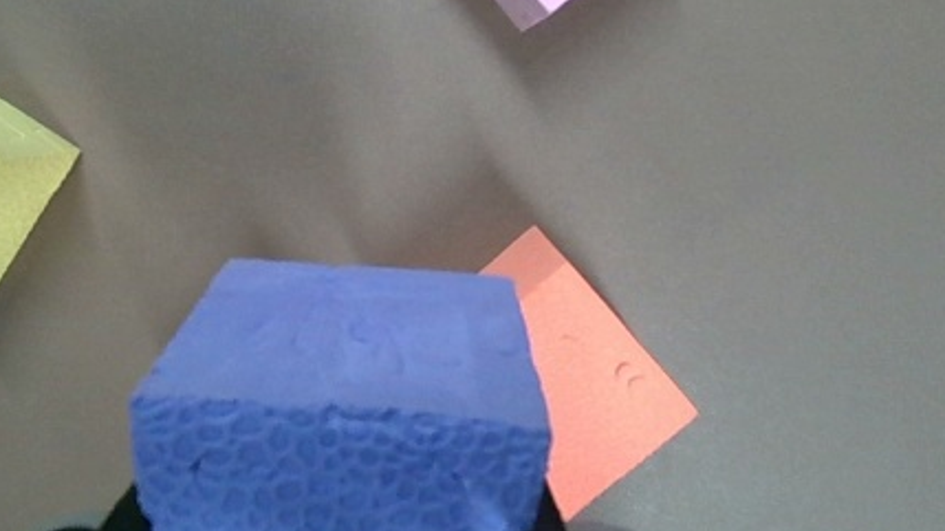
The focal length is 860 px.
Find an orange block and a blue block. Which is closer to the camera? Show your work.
Orange block: at (613, 402), depth ≈ 24.2 cm
Blue block: at (340, 424), depth ≈ 11.5 cm
Comparison: 11.5 < 24.2
Closer: blue block
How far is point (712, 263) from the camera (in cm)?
30.1
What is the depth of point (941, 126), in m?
0.30
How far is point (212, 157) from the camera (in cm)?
29.8
